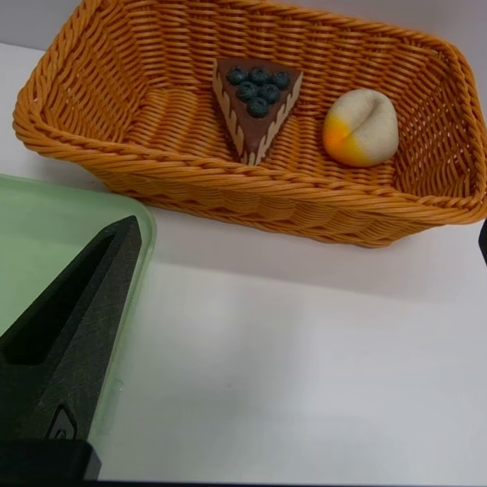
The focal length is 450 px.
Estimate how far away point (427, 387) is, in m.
0.289
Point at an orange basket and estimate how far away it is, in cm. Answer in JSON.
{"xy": [267, 192], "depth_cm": 25.4}
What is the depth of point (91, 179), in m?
0.344
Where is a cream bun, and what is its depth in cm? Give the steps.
Location: (360, 127)
Opposite edges: (360, 88), (360, 166)
Size in pixels = 166 − 88 = 78 px
Real size ≈ 6.5 cm
Depth = focal length × real size / size in pixels = 450 × 6.5 / 78 = 37.5 cm
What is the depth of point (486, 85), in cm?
40.4
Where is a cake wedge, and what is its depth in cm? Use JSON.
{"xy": [256, 102], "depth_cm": 32.7}
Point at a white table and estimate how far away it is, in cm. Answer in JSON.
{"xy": [308, 356], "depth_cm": 28.9}
